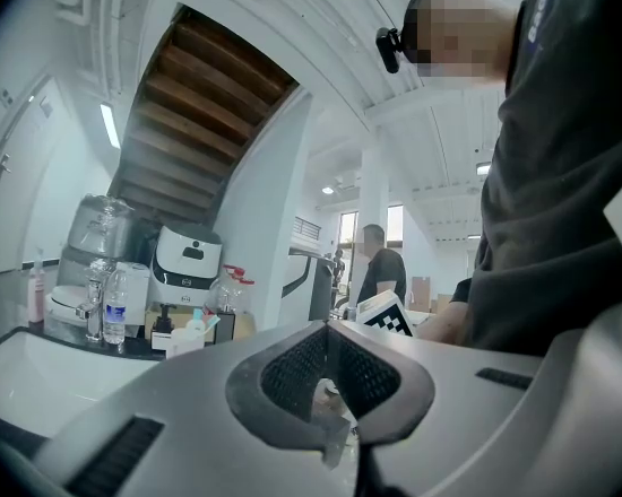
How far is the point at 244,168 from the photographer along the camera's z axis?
6.232 ft

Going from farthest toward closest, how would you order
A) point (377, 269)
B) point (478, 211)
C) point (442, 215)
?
point (442, 215), point (478, 211), point (377, 269)

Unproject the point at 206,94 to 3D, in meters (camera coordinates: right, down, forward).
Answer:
(-0.998, -1.395, 1.090)

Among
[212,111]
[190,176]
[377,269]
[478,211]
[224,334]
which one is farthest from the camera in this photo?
[478,211]

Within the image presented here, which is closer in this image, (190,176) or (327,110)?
(327,110)

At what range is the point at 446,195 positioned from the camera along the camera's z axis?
2319 millimetres

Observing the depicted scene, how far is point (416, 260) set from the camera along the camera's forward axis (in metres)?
5.282

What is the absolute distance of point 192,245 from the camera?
119.9 cm

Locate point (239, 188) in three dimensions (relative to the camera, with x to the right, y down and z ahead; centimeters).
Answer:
(-83.3, -68.5, 182.1)

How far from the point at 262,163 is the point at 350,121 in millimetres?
951

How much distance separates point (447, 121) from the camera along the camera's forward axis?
1.227 metres

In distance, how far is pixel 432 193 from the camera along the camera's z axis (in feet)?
8.163

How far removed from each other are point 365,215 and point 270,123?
5.011 ft

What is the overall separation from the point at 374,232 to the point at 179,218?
2.323 metres

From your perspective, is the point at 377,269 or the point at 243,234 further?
the point at 243,234

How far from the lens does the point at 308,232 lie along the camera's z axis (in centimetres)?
540.9

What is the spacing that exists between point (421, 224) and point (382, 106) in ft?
9.951

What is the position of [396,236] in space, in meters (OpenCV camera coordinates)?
(3.202, -0.418, 5.944)

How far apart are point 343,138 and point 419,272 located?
4.920 meters

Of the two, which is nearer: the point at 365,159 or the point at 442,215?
the point at 365,159

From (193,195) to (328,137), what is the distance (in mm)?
2235

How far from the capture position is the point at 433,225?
385.6 centimetres

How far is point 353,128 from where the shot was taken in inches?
57.26
